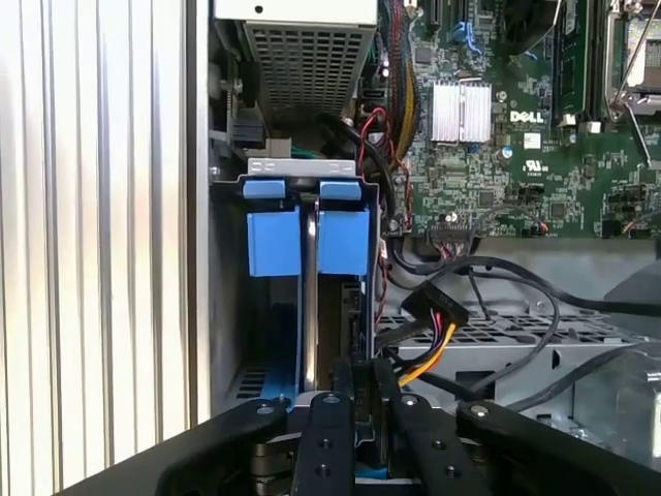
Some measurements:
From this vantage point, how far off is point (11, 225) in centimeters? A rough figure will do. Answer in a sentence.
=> That's 31cm.
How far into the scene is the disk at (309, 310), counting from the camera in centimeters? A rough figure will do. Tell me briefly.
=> About 18cm.
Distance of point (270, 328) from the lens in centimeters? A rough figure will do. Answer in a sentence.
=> I'd estimate 32cm.
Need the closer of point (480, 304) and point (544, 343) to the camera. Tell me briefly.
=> Looks like point (544, 343).
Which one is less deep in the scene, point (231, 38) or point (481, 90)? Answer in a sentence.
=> Point (231, 38) is closest.
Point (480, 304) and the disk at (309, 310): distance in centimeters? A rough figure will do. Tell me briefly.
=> 18cm or so.
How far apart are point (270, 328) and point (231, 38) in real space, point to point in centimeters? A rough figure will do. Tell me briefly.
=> Around 21cm, point to point.
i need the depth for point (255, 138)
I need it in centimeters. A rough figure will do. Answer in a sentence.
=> It's roughly 18cm from the lens.
